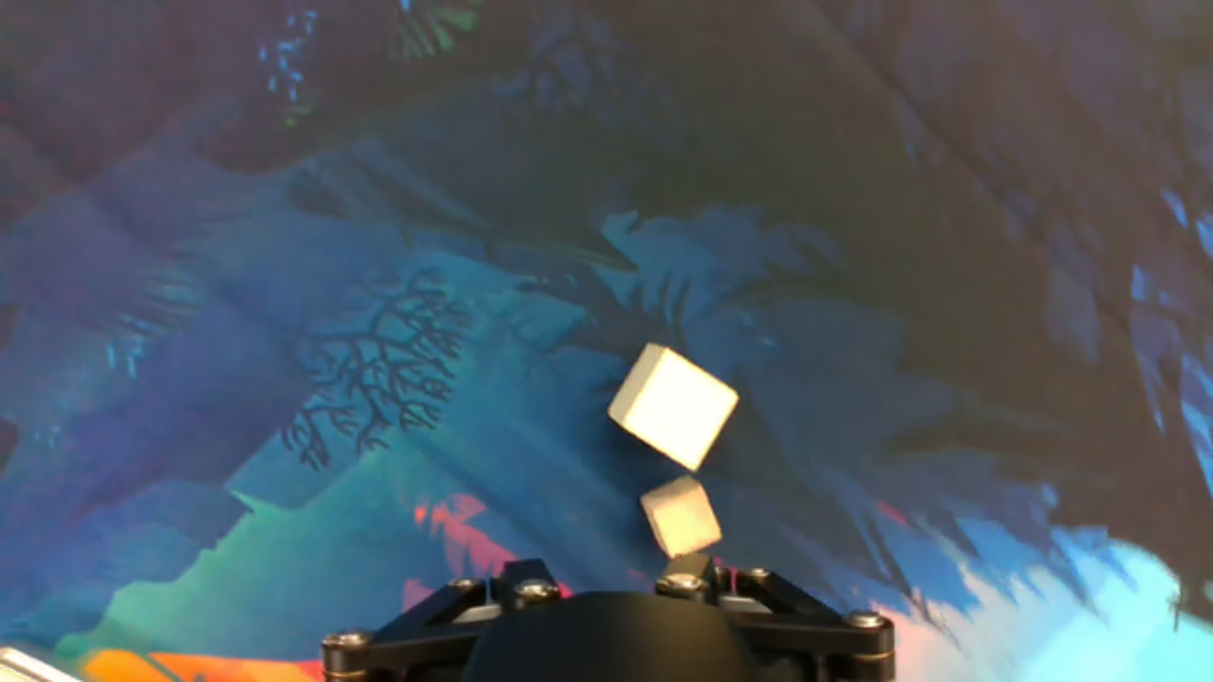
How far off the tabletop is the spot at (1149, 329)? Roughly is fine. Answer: 0cm
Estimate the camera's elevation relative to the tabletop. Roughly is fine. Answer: 31cm
